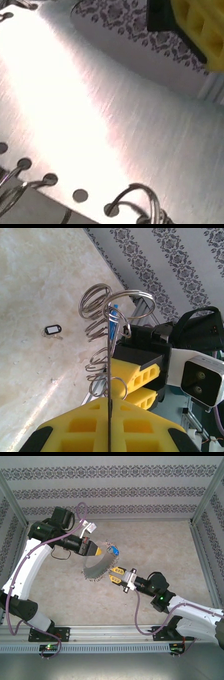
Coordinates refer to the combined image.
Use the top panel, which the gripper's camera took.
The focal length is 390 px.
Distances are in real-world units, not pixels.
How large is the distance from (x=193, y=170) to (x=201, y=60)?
7.2cm

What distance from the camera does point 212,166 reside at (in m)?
0.110

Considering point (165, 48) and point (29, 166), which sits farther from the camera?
point (165, 48)

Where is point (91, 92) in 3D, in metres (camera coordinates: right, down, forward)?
(-0.006, -0.006, 0.125)

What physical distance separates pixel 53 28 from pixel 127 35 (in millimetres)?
637

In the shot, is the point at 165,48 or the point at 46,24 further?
the point at 165,48

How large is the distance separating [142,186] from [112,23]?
66.4 centimetres

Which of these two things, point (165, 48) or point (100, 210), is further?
point (165, 48)

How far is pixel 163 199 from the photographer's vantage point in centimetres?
10.5

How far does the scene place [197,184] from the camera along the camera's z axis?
10.7 centimetres

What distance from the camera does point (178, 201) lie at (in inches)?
4.10

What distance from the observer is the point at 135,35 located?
2.538ft

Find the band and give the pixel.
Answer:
(185, 136)

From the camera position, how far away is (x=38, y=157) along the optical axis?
113 mm

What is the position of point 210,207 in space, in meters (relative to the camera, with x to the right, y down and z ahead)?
(0.026, 0.025, 0.103)

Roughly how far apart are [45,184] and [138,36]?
69.4 centimetres

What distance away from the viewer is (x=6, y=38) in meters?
0.141

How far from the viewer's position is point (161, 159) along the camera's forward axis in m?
0.111
